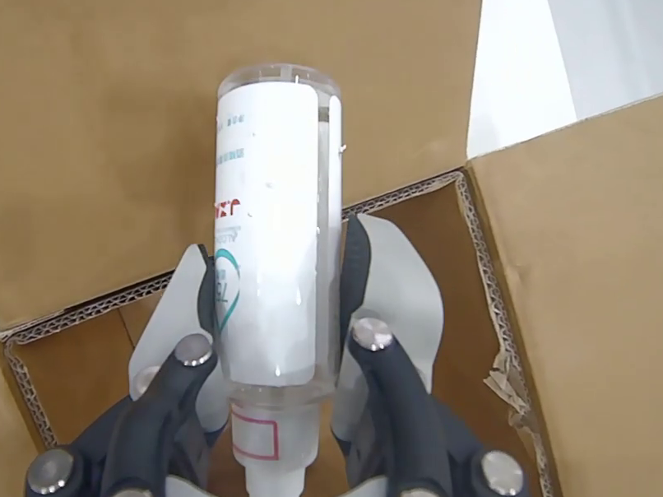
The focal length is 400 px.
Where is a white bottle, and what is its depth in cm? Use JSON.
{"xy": [275, 166], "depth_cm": 10.3}
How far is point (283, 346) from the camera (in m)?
0.10
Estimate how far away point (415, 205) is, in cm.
28.7
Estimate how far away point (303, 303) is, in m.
0.10
